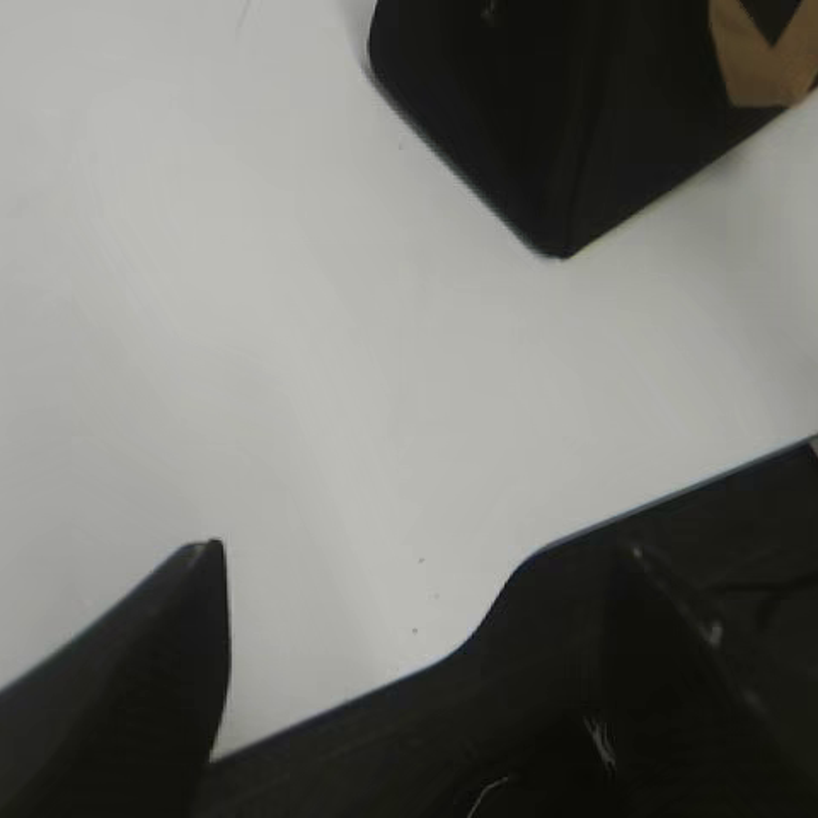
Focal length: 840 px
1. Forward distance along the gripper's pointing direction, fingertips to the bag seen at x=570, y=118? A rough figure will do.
Close to 23 centimeters.
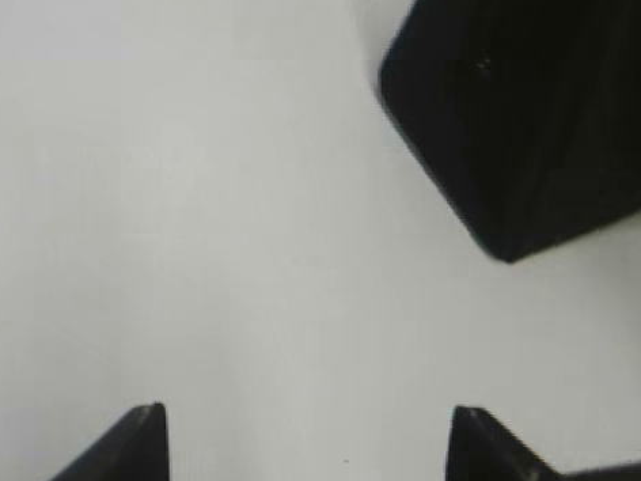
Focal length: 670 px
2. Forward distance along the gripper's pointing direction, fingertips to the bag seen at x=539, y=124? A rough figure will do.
Close to 22 centimeters.
